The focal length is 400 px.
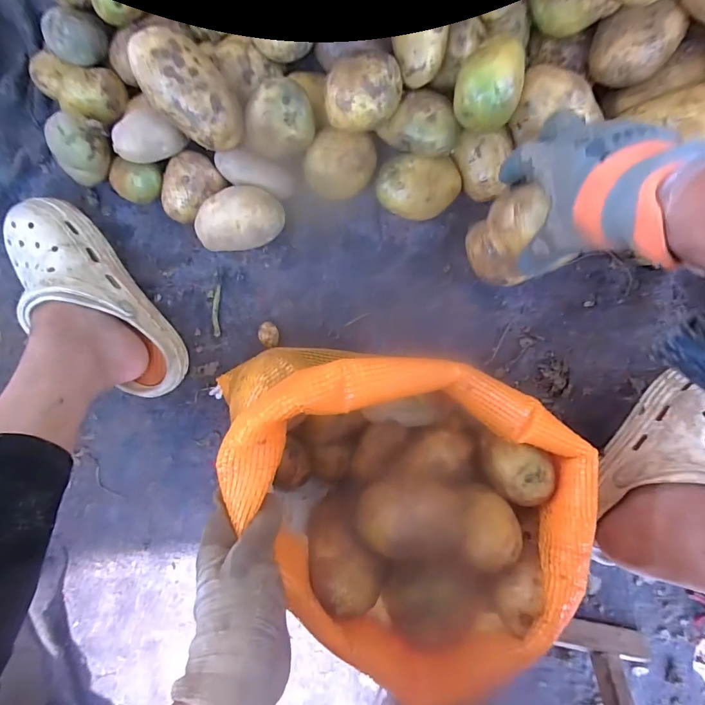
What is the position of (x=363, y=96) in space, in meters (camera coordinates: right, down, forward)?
(0.010, -0.237, 0.371)

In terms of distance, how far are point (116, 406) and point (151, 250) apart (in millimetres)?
200

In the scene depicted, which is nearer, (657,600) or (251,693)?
(251,693)

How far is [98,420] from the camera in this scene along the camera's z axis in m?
0.505

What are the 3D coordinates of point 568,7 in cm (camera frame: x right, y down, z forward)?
(19.1, -30.5, 35.4)

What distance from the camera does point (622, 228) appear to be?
0.822 feet

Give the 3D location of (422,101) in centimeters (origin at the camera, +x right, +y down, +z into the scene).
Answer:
(6.9, -24.6, 39.2)

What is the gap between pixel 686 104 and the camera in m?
0.343

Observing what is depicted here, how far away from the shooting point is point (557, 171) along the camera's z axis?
28.9cm

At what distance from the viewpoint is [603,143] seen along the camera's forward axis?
0.882ft

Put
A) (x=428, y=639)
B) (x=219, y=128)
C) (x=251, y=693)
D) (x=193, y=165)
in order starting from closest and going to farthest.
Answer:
(x=251, y=693) < (x=428, y=639) < (x=219, y=128) < (x=193, y=165)

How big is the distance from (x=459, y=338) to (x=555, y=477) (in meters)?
0.180

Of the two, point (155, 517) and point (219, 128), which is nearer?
point (219, 128)

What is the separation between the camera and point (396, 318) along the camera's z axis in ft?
1.574

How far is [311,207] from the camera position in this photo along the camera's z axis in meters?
0.474

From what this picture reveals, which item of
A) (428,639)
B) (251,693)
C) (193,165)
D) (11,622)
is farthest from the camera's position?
(193,165)

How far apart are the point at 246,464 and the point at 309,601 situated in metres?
0.111

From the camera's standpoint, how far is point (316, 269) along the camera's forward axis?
48.5cm

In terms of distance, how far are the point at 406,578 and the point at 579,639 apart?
0.254 m

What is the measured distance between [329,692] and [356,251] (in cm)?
54.4

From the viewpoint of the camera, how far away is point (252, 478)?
0.942 feet

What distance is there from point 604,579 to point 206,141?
64.7 cm

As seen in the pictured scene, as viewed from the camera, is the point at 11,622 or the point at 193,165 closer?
the point at 11,622
